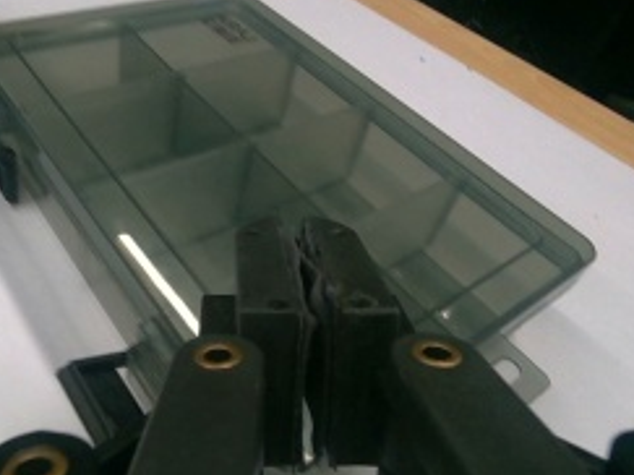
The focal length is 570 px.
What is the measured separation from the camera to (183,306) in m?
0.13

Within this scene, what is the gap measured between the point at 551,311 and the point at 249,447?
0.678ft

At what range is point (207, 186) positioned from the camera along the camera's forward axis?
18.6 centimetres

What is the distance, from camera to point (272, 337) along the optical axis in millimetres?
78

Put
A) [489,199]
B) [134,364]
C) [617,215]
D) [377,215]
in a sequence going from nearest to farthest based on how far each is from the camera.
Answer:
[134,364]
[377,215]
[489,199]
[617,215]

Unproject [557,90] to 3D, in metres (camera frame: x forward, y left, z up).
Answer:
(0.426, -0.168, 0.105)

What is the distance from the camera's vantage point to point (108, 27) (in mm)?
233

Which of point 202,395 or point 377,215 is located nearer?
point 202,395

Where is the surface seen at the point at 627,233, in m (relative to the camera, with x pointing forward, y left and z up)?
(0.285, -0.143, 0.002)

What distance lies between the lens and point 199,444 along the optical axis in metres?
0.06

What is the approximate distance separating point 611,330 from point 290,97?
162 millimetres

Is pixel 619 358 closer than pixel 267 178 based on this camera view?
No

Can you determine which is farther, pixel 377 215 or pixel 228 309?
pixel 377 215

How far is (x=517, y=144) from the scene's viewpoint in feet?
1.04

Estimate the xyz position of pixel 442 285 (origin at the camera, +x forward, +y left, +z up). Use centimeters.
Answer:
(17.3, -3.6, -1.4)

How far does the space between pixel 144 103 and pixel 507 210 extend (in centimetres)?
13.8

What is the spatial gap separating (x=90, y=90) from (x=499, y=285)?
0.496ft

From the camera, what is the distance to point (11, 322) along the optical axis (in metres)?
0.17

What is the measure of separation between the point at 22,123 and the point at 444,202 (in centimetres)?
14.6

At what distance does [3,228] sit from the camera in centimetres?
19.4

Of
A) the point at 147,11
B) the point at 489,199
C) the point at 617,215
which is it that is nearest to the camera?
the point at 489,199

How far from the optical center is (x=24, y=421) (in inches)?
5.93

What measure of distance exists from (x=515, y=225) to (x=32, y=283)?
0.17 metres
